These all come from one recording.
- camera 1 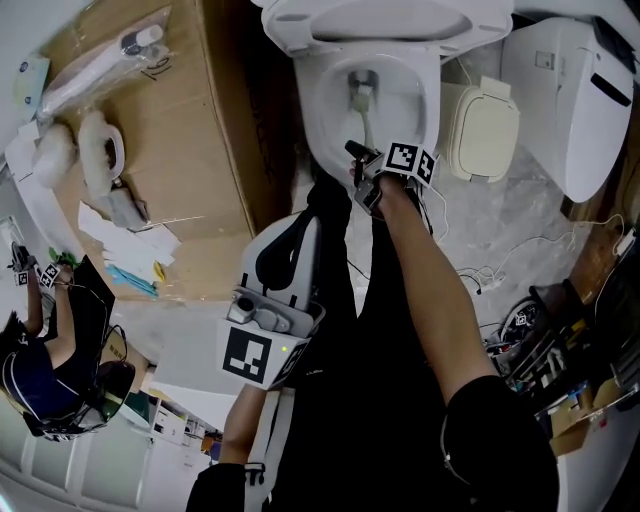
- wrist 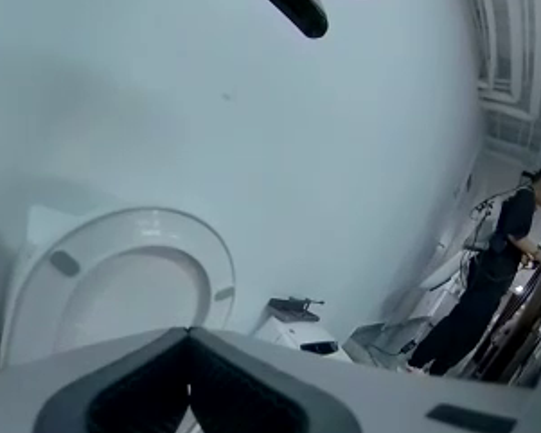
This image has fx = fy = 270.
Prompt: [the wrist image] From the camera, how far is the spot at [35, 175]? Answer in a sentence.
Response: The distance from the camera to the spot at [35, 175] is 35.2 centimetres.

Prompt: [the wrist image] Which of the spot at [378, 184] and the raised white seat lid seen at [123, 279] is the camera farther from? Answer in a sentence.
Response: Between the raised white seat lid seen at [123, 279] and the spot at [378, 184], the one that lies farther from the camera is the spot at [378, 184].

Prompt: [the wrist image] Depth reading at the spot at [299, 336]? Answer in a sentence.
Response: The z-distance from the camera to the spot at [299, 336] is 93.9 centimetres.

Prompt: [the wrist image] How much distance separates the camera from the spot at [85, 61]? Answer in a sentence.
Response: The distance from the camera to the spot at [85, 61] comes out to 34.0 centimetres.

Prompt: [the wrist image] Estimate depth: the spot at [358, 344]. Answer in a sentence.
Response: The spot at [358, 344] appears at a camera distance of 203.7 centimetres.

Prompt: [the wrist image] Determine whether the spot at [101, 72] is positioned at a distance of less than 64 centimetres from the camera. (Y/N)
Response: Y

